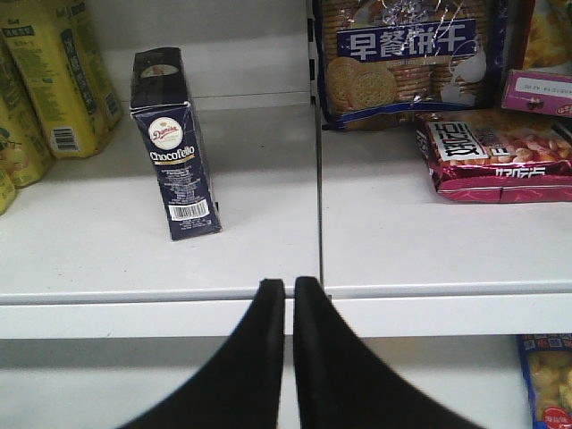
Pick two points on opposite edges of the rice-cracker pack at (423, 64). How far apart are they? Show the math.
Physical size ≈ 19.1 cm
Edge pixels: (320, 64), (500, 64)
Size in pixels = 500 − 320 = 180 px
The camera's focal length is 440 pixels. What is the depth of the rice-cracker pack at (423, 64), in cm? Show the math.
Depth = focal length × physical size / size in pixels = 440 × 19.1 / 180 = 46.7 cm
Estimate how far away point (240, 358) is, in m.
0.077
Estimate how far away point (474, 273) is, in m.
0.303
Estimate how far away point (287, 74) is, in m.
0.575
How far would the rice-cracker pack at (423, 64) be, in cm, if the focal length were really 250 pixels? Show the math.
Depth = focal length × physical size / size in pixels = 250 × 19.1 / 180 = 26.5 cm
